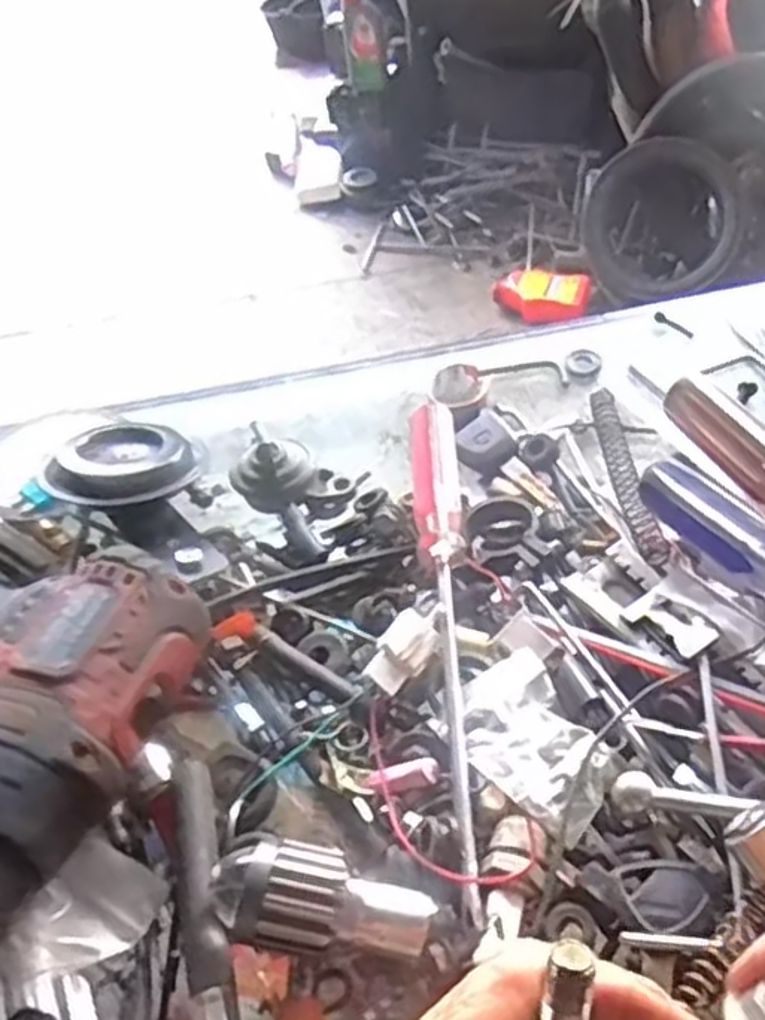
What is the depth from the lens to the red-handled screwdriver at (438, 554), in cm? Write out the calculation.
Opposite edges: (428, 397), (466, 913)
Real span parallel to the image plane ~ 19.6 cm
Span in pixels = sqrt((466 - 428)**2 + (913 - 397)**2) = 517 px
Focal length ~ 960 px
Distance from the camera = focal length * real span / span in pixels = 960 * 19.6 / 517 = 36.4 cm
